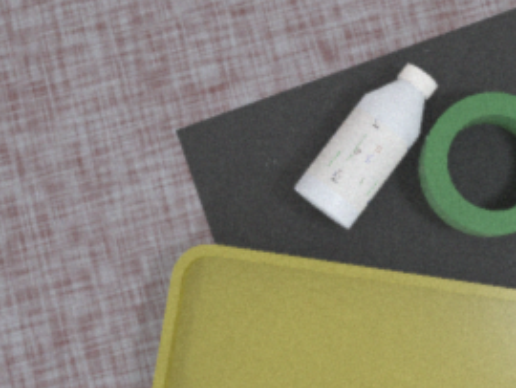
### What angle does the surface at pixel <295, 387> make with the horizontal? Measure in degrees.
0

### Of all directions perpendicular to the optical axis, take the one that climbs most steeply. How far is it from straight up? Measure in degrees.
84

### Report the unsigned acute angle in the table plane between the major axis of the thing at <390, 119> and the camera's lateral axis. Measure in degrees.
52

